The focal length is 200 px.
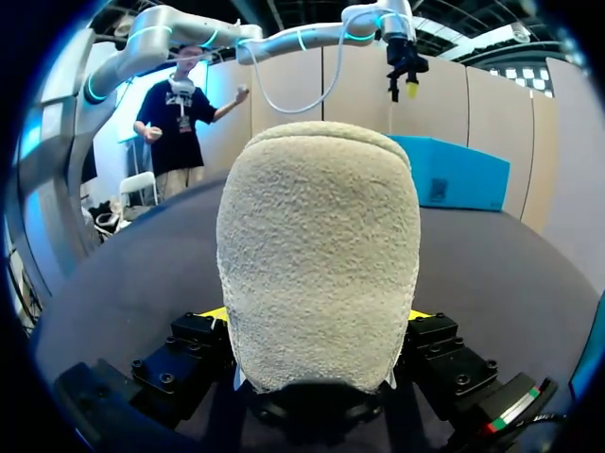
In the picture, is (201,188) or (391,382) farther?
(201,188)

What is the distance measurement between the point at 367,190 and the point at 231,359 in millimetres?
94

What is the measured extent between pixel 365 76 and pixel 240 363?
75.70 inches

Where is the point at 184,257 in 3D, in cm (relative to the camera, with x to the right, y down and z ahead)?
(-16.1, 3.1, 20.5)

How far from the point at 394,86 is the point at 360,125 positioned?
122.2cm

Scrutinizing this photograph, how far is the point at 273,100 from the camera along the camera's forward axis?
1482mm

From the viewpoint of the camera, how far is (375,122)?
59.39 inches

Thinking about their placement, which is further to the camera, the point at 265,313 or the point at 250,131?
the point at 250,131

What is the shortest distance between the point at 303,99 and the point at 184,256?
1.66 m

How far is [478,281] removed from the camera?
15.8 centimetres

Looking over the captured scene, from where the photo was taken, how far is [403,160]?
0.199 ft

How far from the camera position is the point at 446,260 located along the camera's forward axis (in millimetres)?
198

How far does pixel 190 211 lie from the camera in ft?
1.15

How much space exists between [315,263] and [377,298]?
0.02m

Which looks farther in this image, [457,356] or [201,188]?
[201,188]

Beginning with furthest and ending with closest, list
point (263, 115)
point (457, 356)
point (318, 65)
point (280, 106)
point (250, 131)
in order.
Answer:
point (250, 131) > point (263, 115) > point (280, 106) > point (318, 65) > point (457, 356)

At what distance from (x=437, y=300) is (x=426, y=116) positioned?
192.4 centimetres

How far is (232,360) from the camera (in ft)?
0.25

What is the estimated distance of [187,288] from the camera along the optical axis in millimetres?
159

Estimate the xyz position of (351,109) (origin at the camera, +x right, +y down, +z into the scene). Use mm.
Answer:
(298, -1042, 1433)

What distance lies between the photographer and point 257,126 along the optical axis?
167.4 centimetres

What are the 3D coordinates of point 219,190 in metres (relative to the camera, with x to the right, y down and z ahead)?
(-0.260, -0.114, 0.487)

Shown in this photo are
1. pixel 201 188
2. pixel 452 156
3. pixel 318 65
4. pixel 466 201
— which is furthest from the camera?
pixel 318 65
